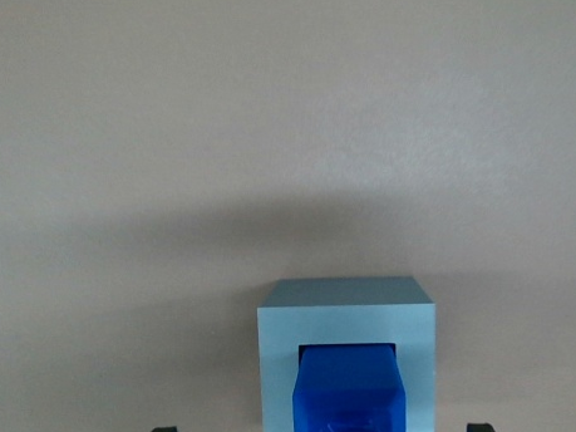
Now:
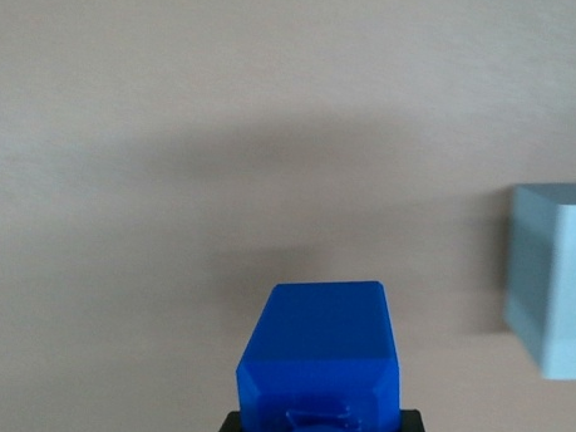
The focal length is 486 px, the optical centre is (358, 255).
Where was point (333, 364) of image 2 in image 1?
moved
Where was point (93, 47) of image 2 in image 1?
out of view
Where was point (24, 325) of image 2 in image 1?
out of view
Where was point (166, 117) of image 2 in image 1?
out of view
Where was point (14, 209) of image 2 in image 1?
out of view
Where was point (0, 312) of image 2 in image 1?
out of view
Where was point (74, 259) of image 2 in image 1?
out of view
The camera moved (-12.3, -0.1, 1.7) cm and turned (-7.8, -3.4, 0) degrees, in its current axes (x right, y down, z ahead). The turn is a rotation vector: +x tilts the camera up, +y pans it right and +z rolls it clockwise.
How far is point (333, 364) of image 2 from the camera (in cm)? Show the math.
In image 1: it moved, so can't triangulate
Estimated depth ≈ 13.5 cm
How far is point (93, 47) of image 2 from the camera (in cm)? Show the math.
In image 1: out of view, so can't triangulate
Estimated depth ≈ 28.6 cm
